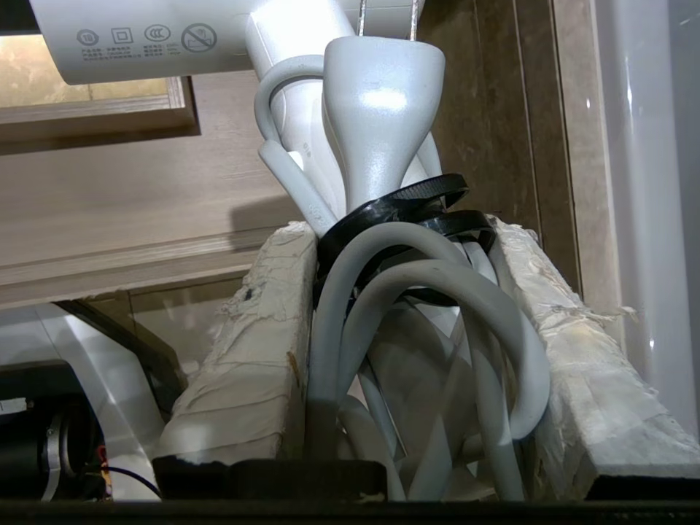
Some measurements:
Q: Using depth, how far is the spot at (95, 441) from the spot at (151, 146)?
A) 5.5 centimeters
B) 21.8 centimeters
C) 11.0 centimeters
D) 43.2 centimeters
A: D
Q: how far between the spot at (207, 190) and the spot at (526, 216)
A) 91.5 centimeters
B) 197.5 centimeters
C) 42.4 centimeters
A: C
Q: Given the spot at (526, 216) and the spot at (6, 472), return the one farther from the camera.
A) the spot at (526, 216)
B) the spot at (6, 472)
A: B
